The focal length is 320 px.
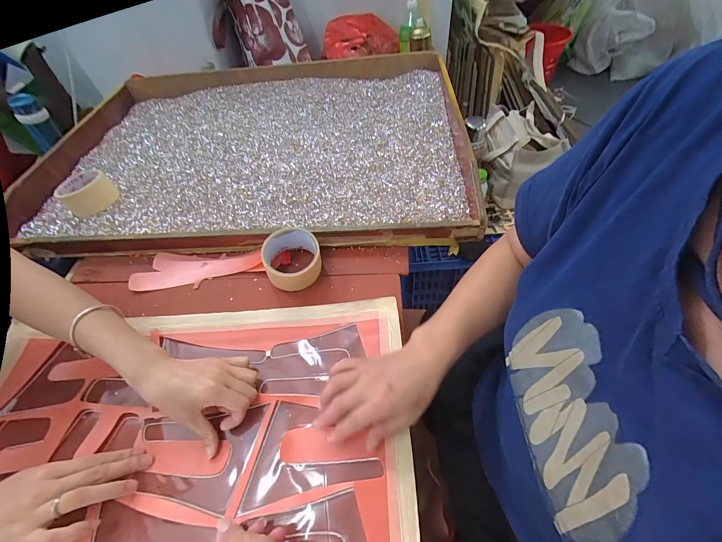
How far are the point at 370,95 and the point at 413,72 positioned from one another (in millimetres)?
143

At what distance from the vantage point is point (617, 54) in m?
2.051

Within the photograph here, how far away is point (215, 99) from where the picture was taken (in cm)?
91.6

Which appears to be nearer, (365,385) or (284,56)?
(365,385)

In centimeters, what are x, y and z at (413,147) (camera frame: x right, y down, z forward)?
(11.1, -25.9, 67.0)

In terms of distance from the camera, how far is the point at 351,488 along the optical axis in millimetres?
342

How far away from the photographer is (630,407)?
196 millimetres

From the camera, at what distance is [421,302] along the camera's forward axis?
3.347ft

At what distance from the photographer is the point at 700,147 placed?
194mm

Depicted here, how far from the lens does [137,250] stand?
58.5cm

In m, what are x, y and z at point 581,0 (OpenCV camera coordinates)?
(1.376, -1.683, 1.996)

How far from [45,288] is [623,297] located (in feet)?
1.924

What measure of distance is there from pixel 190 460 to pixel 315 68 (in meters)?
0.891

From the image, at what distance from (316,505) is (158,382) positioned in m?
0.220

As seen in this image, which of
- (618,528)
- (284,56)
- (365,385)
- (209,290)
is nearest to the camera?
(618,528)

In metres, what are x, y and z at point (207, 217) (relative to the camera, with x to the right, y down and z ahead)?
(-0.295, -0.102, 0.616)

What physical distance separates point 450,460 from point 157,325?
47.4 cm

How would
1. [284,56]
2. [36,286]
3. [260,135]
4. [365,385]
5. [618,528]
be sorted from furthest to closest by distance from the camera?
1. [284,56]
2. [260,135]
3. [36,286]
4. [365,385]
5. [618,528]

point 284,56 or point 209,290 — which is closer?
point 209,290

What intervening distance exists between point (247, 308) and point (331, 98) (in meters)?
0.614

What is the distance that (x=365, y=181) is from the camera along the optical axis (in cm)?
64.1

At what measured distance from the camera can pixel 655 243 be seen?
20.2cm

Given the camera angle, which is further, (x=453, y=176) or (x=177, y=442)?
(x=453, y=176)
